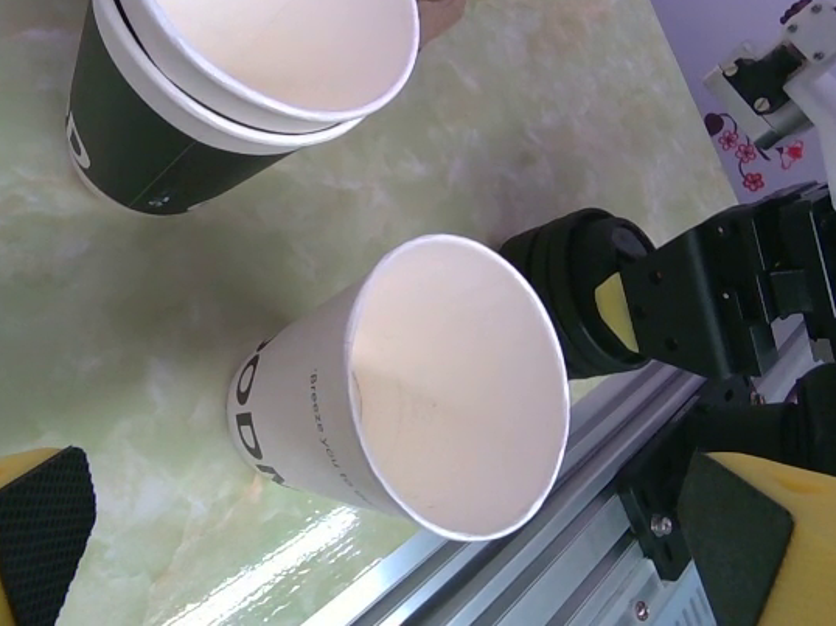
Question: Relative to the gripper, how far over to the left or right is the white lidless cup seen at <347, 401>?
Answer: left 10 mm

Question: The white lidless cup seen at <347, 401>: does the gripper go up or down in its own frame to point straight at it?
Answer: down

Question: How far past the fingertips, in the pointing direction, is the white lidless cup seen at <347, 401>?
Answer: 47 mm

